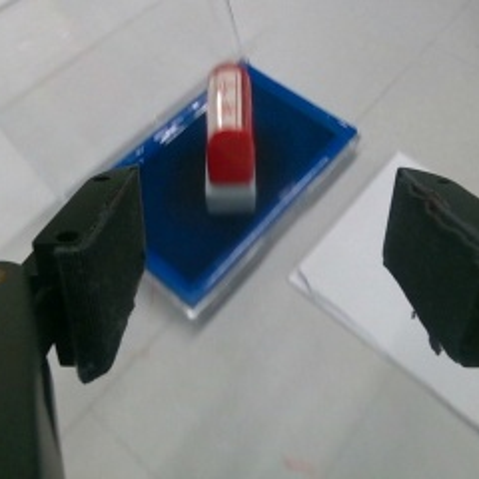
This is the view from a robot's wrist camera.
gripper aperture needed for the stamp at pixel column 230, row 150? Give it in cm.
2.1 centimeters
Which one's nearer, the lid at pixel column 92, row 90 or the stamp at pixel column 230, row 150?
the stamp
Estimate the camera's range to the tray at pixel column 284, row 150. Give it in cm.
23.1 centimeters
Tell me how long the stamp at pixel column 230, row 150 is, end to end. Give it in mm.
68 millimeters
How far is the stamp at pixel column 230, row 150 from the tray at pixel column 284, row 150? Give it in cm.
5.7 centimeters
